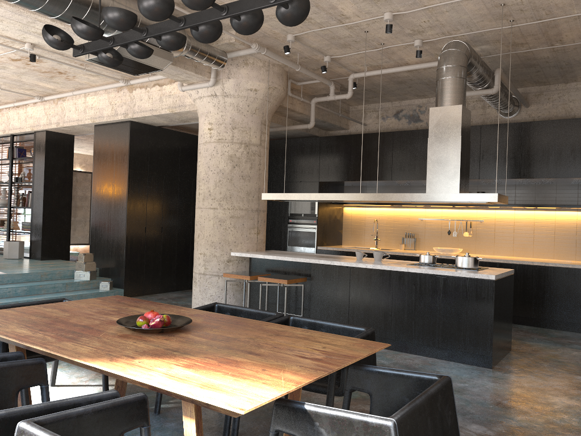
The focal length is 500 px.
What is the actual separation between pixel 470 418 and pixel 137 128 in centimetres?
702

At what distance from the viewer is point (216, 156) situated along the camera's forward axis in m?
7.20

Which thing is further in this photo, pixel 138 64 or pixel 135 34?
pixel 138 64

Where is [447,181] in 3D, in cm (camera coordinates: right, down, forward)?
(176, -40, 566)

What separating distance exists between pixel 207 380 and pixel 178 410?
186cm

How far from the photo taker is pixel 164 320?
298 centimetres

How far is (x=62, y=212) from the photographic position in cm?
1024

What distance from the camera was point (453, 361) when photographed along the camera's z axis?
530 cm

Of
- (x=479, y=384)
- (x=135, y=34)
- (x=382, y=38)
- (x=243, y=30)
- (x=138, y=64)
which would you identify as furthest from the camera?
(x=382, y=38)

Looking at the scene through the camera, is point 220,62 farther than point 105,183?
No

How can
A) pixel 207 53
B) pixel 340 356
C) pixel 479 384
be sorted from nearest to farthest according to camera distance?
pixel 340 356
pixel 479 384
pixel 207 53

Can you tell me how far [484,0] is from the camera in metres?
5.26

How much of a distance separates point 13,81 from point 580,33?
8.72 meters

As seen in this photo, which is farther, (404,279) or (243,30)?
(404,279)

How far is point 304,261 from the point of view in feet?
20.8

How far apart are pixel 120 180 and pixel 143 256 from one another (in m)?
1.38

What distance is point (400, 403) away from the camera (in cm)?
244

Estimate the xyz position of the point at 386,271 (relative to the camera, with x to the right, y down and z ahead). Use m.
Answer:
(1.09, 0.61, 5.73)

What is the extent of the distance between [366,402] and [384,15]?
4.10 meters

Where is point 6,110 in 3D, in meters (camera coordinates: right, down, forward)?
(-5.99, -2.27, 10.61)

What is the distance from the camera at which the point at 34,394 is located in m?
3.92

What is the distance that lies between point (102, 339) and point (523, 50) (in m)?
6.36

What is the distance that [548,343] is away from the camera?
6345 millimetres
